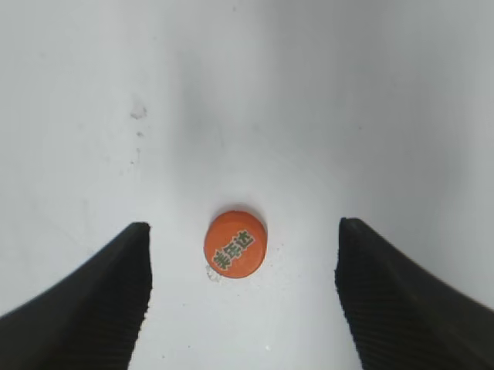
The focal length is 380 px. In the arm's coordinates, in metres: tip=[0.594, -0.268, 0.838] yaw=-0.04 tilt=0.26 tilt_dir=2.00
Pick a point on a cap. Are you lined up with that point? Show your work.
Cap: pixel (235, 242)
Where the gripper would land: (257, 202)
Gap right in the image ≈ -0.009 m
Gap up in the image ≈ -0.015 m
Image right, in the arm's axes = (cos(yaw), sin(yaw)) = (cos(-0.04), sin(-0.04)) = (0.999, -0.040)
Image up, in the arm's axes = (-sin(yaw), cos(yaw)) = (0.040, 0.999)
Move = gap right · image right + gap up · image up = -0.009 · (0.999, -0.040) + (-0.015) · (0.040, 0.999) = (-0.010, -0.015) m
New position = tip + move = (0.594, -0.268) + (-0.010, -0.015) = (0.584, -0.283) m
Length of the move = √((-0.010)² + (-0.015)²) = 0.018 m
Lined up (within 0.02 m)? 0.018 < 0.02, so yes
